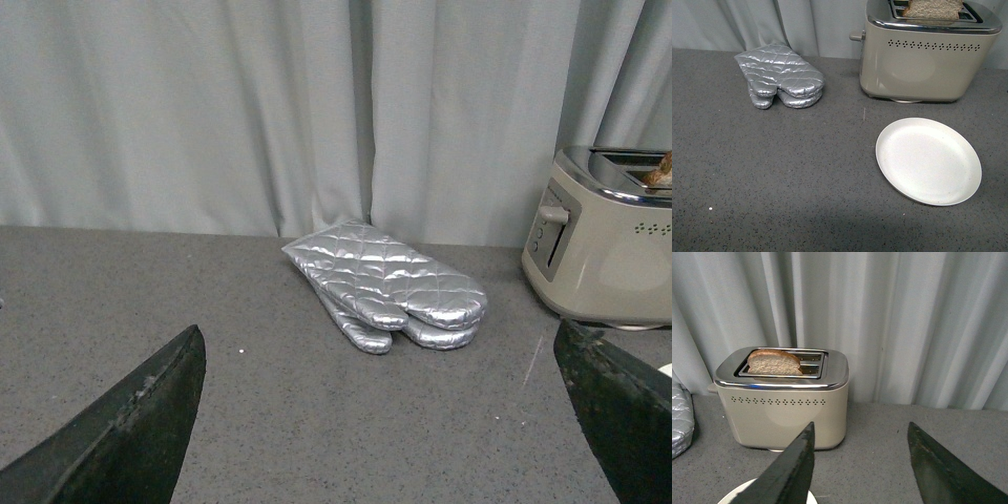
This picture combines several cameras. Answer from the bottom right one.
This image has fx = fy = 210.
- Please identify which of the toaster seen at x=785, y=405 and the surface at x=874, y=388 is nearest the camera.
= toaster seen at x=785, y=405
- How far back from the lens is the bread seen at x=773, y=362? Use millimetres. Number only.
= 369
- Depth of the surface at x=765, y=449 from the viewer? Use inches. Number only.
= 18.2
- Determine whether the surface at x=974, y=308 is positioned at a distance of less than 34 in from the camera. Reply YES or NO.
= YES
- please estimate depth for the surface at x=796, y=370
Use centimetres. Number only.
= 38.0
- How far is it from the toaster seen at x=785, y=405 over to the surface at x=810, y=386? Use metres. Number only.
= 0.061
